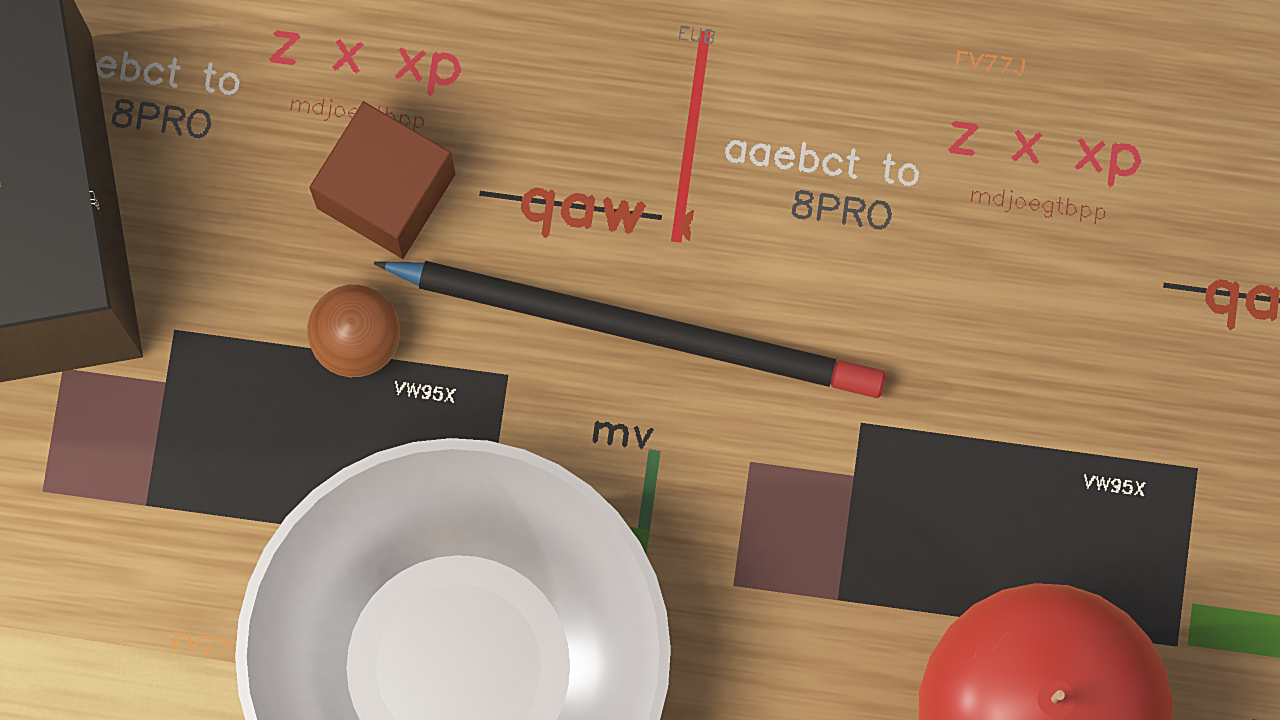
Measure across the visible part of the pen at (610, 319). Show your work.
True size: about 14.8 cm
Edge pixels: (374, 263), (883, 385)
Apparent size = sqrt((883 - 374)^2 + (385 - 263)^2) = 523 px
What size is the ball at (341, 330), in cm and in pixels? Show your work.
True size: about 2.6 cm
Edge pixels: (307, 330), (399, 330)
Apparent size = 399 - 307 = 92 px
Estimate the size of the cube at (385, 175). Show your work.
True size: about 3.4 cm
Edge pixels: (352, 229), (413, 130)
Apparent size = sqrt((413 - 352)^2 + (229 - 130)^2) = 116 px
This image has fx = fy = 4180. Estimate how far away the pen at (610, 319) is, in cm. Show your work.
Depth = focal length * true size / apparent size = 4180 * 14.8 / 523 = 118.3 cm
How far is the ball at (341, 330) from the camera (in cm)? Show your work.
Depth = focal length * true size / apparent size = 4180 * 2.6 / 92 = 118.1 cm
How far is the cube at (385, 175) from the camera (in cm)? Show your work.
Depth = focal length * true size / apparent size = 4180 * 3.4 / 116 = 122.5 cm
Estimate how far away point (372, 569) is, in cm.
116.4
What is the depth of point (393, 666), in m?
1.163
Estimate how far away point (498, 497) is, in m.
1.157
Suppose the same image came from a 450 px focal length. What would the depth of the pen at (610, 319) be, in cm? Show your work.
Depth = focal length * true size / apparent size = 450 * 14.8 / 523 = 12.7 cm
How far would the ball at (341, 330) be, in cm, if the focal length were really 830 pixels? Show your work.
Depth = focal length * true size / apparent size = 830 * 2.6 / 92 = 23.5 cm
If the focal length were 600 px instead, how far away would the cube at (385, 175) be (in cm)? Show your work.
Depth = focal length * true size / apparent size = 600 * 3.4 / 116 = 17.6 cm
